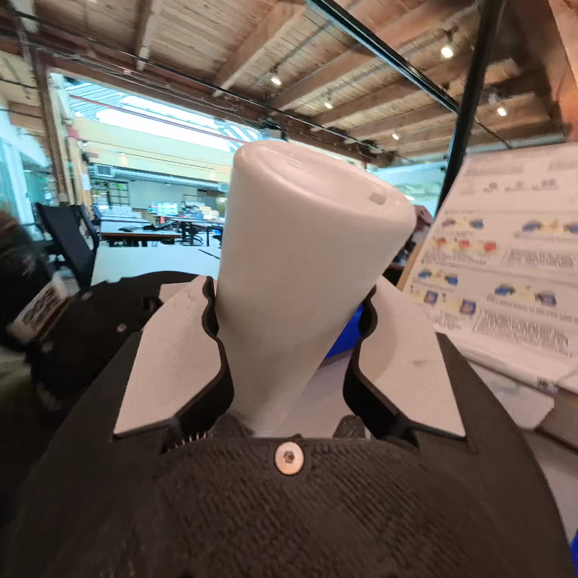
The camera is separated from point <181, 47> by 3.8 m.
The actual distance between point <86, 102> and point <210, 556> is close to 6.9 m.
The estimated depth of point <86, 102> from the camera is 4.6 m.
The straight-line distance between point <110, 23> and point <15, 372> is 5.4 m.
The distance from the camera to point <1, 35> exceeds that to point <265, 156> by 3.1 m.
